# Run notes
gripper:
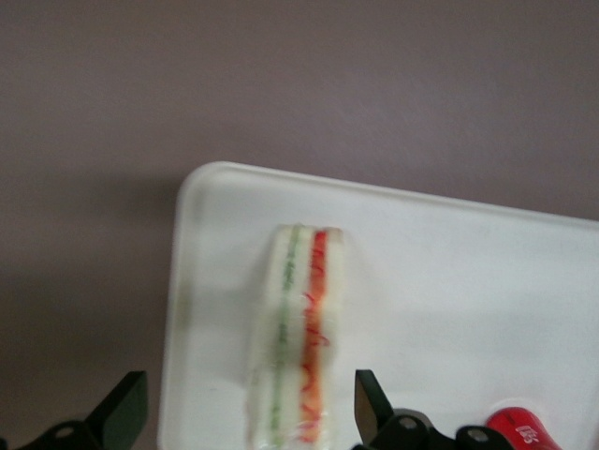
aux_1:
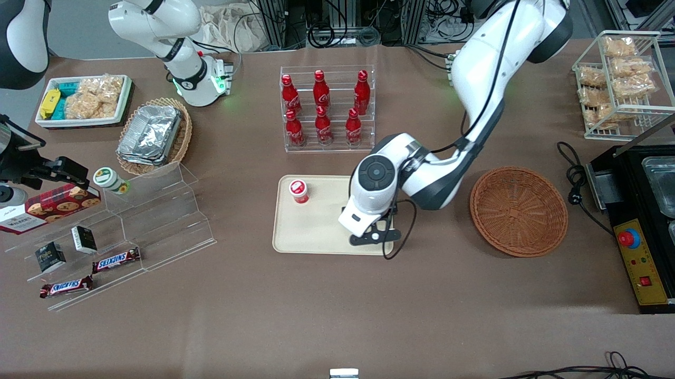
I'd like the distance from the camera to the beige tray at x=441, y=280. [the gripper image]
29.0 centimetres
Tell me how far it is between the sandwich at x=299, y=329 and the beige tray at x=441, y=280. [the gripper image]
13.4 centimetres
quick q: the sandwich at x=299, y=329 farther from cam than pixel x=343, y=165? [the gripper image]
nope
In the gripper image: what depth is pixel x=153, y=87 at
26.4 centimetres
